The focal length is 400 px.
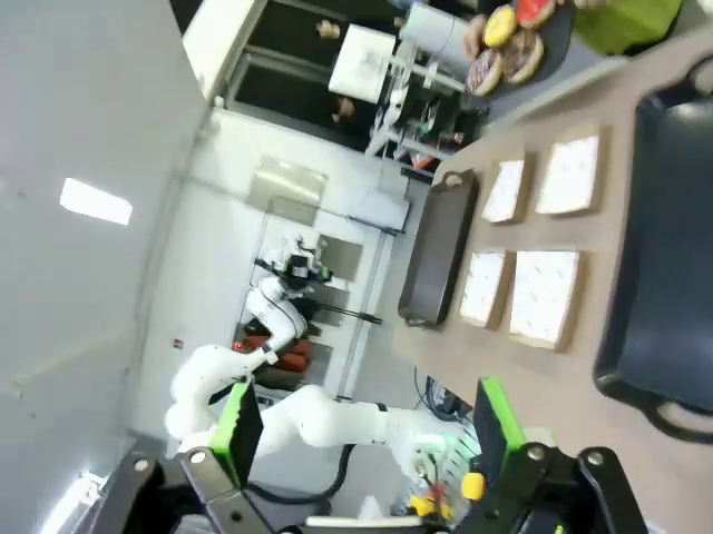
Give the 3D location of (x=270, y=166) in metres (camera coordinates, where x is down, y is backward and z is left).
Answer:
(-1.228, -4.345, 0.979)

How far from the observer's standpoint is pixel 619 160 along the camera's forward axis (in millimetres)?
461

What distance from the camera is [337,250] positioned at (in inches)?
176.76

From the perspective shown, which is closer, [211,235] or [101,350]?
[101,350]

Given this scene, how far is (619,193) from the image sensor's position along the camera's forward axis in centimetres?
45.3

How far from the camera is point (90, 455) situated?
9.323ft

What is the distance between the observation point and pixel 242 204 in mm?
4263

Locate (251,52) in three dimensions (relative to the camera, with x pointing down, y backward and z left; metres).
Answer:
(-2.786, -4.392, 1.326)

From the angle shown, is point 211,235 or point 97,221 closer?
point 97,221

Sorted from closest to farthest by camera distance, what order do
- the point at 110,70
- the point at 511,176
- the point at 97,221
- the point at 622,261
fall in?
the point at 622,261, the point at 511,176, the point at 110,70, the point at 97,221

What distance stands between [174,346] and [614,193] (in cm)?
436.8

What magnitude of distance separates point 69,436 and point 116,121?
2.379m

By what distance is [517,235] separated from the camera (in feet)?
2.259

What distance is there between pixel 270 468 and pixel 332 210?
315.9cm

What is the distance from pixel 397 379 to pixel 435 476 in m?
2.408

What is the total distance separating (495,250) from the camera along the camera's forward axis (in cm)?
73.8

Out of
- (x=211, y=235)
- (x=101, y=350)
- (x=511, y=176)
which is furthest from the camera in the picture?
(x=211, y=235)

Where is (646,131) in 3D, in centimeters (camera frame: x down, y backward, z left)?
(-18.4, -39.9, -37.0)

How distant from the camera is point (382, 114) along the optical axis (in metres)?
3.494

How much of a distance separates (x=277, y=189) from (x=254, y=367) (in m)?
3.556

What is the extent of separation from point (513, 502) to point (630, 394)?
1.249ft

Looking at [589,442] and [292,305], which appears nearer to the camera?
[589,442]

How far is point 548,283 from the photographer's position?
55.3 centimetres
